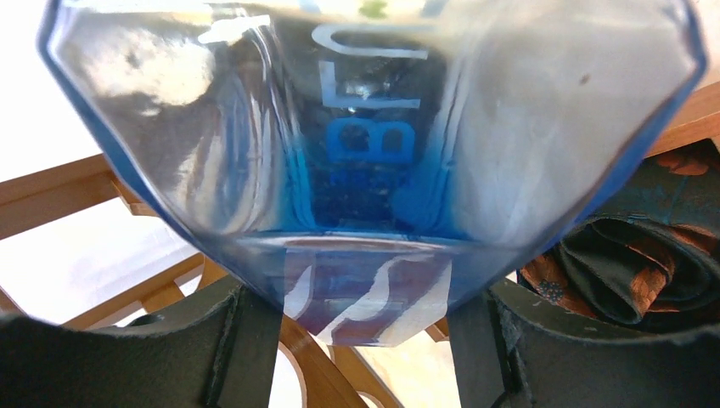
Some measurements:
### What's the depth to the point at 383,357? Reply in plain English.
I'd say 40.8cm.

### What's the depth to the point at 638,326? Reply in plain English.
I'd say 14.5cm.

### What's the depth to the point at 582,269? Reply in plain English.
I'd say 15.3cm.

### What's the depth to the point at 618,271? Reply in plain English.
I'd say 14.5cm.

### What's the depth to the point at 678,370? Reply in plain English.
I'd say 4.1cm.

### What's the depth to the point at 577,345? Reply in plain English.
I'd say 5.4cm.

